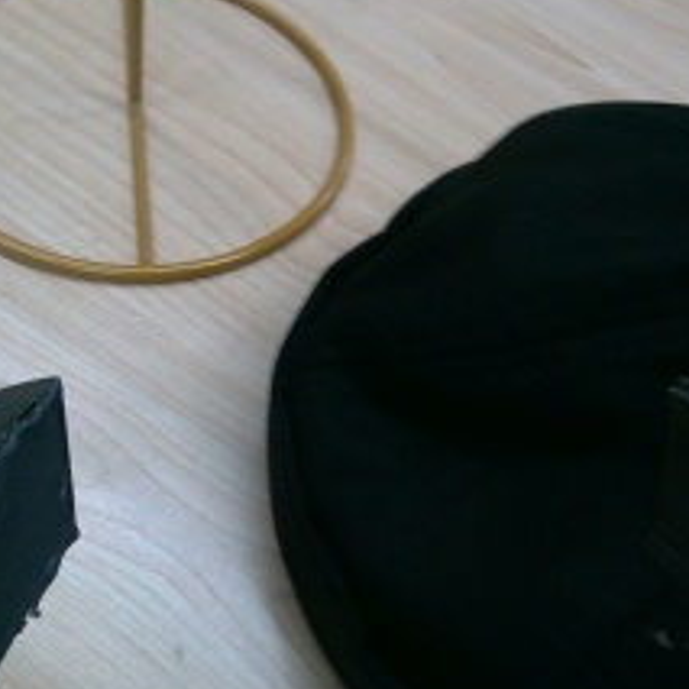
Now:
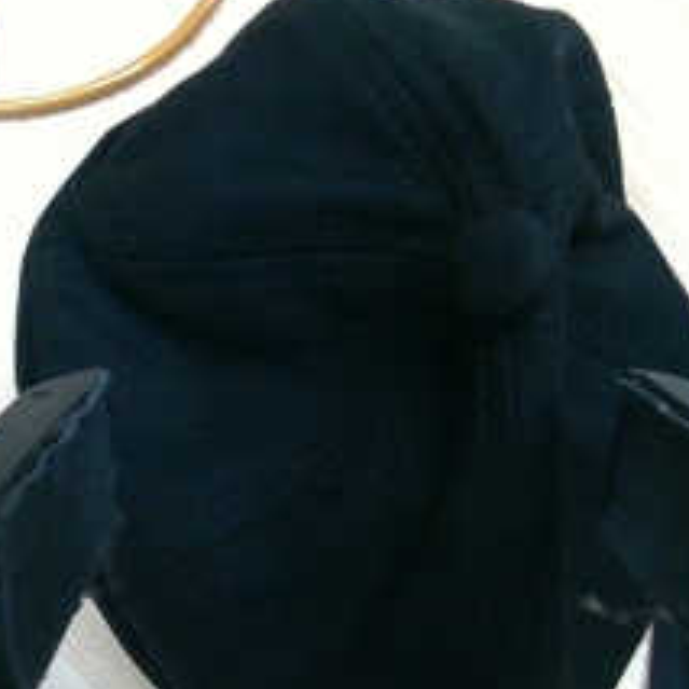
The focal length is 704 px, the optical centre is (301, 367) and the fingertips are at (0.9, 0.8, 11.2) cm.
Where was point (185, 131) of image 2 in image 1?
[482, 231]
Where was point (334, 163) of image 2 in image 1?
[667, 235]
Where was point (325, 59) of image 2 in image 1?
[631, 152]
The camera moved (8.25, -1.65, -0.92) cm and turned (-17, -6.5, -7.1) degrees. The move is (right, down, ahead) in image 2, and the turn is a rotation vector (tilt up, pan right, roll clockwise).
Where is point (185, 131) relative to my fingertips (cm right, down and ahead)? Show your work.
Match in image 1: (482, 231)
Lens distortion: small
Corrected for the turn = (482, 231) rotated by (17, 6.5, 7.1) degrees = (628, 17)
Parallax in x = 628 - 185 = 443 px
Pixels from centre = 628 - 301 = 327 px
Depth = (focal length * move right - pixels from centre * move ahead) / parallax = (704 * 8.25 - 327 * (-0.92)) / 443 = (5808 - (-300.84)) / 443 = 6108.84 / 443 = 13.8 cm
Right of the camera = (x - centre x) * depth / focal length = (185 - 301) * 13.8 / 704 = -2.3 cm
Down from the camera = (y - centre y) * depth / focal length = (131 - 367) * 13.8 / 704 = -4.6 cm
Offset = (right, down, depth) - fingertips = (-2.3, -4.6, 13.8) - (0.9, 0.8, 11.2) = (-3.2, -5.4, 2.6) cm
If I closed now, would that point be between the fingertips? no
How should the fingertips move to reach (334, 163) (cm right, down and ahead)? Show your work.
Match in image 1: (667, 235)
Lens distortion: small
Corrected for the turn = (667, 235) rotated by (17, 6.5, 7.1) degrees = (852, 42)
Parallax in x = 852 - 334 = 518 px
Pixels from centre = 852 - 301 = 551 px
Depth = (focal length * move right - pixels from centre * move ahead) / parallax = (704 * 8.25 - 551 * (-0.92)) / 518 = (5808 - (-506.92)) / 518 = 6314.92 / 518 = 12.2 cm
Right of the camera = (x - centre x) * depth / focal length = (334 - 301) * 12.2 / 704 = 0.6 cm
Down from the camera = (y - centre y) * depth / focal length = (163 - 367) * 12.2 / 704 = -3.5 cm
Offset = (right, down, depth) - fingertips = (0.6, -3.5, 12.2) - (0.9, 0.8, 11.2) = (-0.3, -4.3, 1.0) cm
If I closed now, would that point be between the fingertips? no
